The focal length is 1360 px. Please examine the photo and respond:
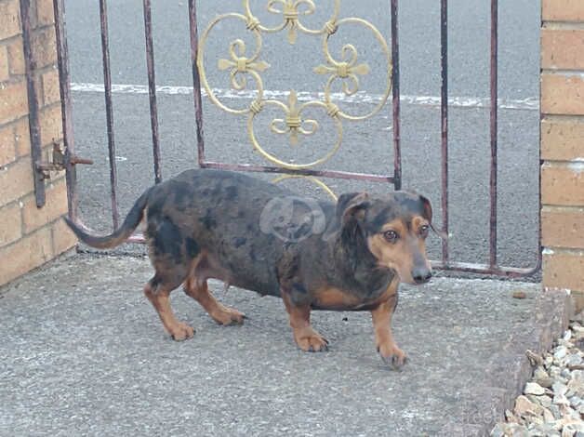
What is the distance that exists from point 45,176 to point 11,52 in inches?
19.9

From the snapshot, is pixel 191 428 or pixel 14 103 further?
pixel 14 103

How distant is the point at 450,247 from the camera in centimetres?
593

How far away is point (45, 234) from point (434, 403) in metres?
2.00

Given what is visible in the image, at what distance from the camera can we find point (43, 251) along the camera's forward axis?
5.34 m

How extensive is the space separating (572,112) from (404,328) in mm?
922

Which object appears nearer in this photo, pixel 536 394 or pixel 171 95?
pixel 536 394

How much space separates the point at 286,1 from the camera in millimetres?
4918

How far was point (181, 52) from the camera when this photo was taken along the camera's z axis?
32.7 ft

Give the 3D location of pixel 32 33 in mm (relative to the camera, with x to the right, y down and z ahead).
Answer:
(-996, -711, 5195)

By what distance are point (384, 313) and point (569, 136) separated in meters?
0.92

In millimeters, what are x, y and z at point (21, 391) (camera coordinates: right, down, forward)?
(-829, 532, 4160)

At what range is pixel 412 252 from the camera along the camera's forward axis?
13.2 feet

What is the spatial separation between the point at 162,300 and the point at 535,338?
48.9 inches

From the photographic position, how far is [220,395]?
4.08 m

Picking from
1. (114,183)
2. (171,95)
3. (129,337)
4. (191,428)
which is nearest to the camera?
(191,428)

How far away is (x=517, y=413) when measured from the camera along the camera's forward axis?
4105 mm

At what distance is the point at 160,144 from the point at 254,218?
3.30m

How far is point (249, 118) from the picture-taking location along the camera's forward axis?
5109 mm

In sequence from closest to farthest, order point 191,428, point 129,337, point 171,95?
point 191,428, point 129,337, point 171,95

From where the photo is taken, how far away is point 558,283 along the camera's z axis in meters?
4.81

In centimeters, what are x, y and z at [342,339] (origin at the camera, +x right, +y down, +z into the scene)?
(17, 41, 453)

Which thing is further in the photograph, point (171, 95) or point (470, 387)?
point (171, 95)
